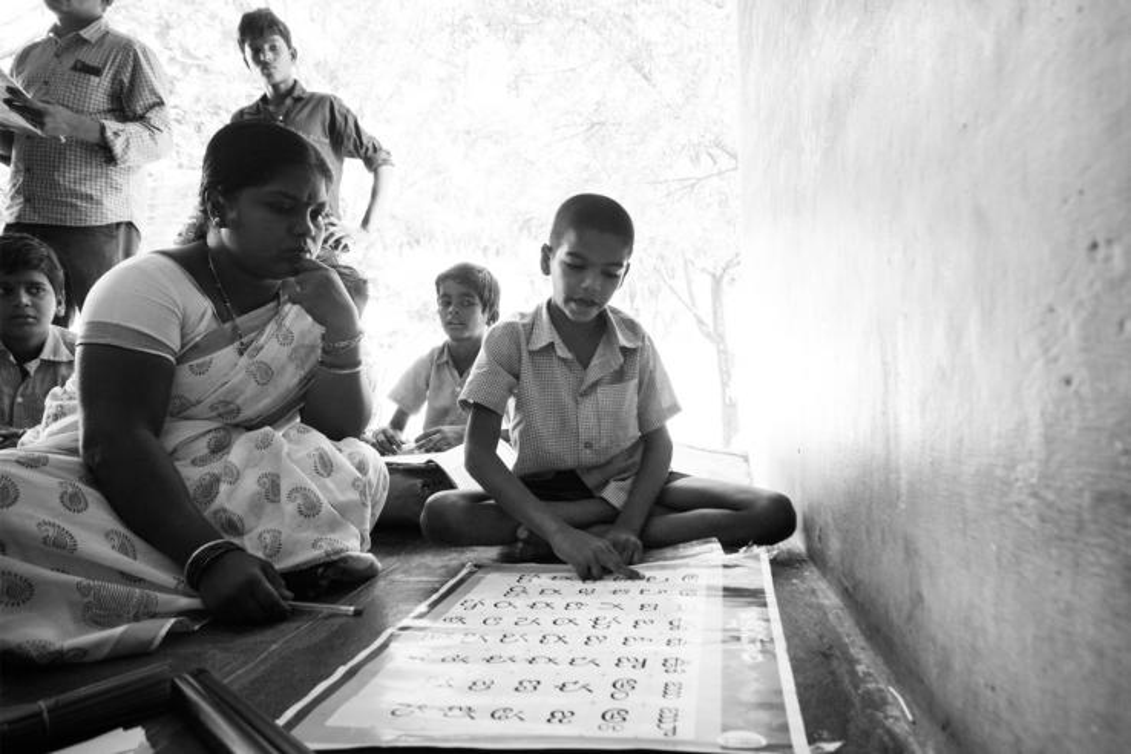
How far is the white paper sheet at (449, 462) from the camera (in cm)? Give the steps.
Edges: (391, 468), (515, 451)
Actual span ≈ 36.9 cm
Span in the image = √((515 − 391)² + (468 − 451)²) = 125 px
Focal length ≈ 880 px
Depth = focal length × actual span ÷ span in the image = 880 × 36.9 ÷ 125 = 259.8 cm
